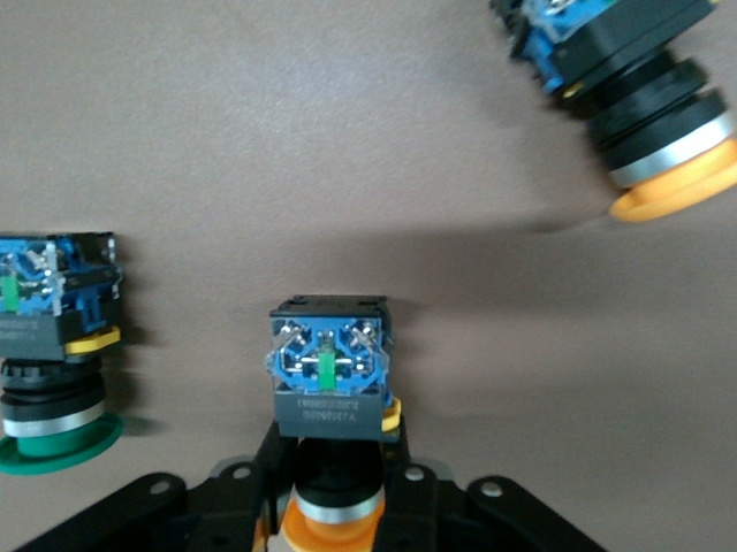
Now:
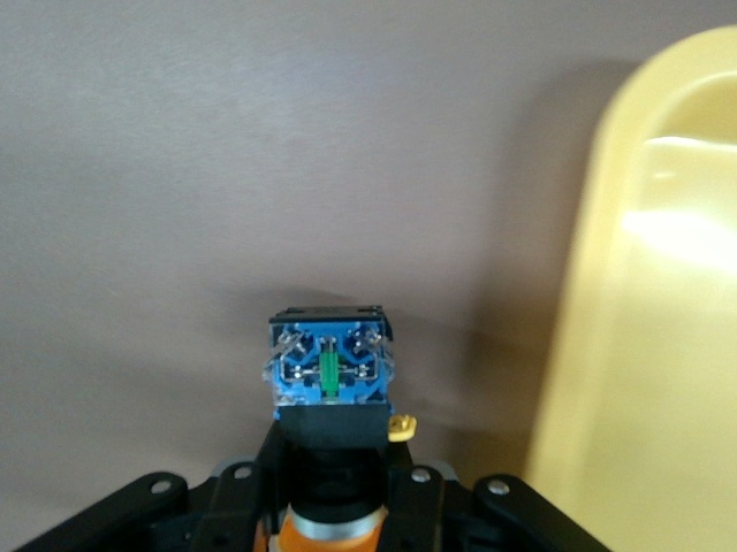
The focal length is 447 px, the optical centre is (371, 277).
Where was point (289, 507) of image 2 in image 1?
moved
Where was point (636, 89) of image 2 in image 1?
out of view
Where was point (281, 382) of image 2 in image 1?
moved
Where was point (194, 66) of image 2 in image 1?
out of view
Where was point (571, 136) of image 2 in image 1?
out of view
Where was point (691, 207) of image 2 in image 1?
out of view
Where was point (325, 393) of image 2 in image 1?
moved
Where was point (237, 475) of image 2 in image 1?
on the gripper
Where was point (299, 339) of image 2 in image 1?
moved
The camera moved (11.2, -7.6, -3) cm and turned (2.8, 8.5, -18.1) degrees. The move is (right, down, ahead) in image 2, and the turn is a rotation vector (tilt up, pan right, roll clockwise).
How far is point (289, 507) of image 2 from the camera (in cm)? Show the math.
Match in image 1: it moved, so can't triangulate
Estimated depth: about 12.7 cm
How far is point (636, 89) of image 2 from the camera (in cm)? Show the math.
Match in image 1: out of view, so can't triangulate
Estimated depth: about 13.2 cm
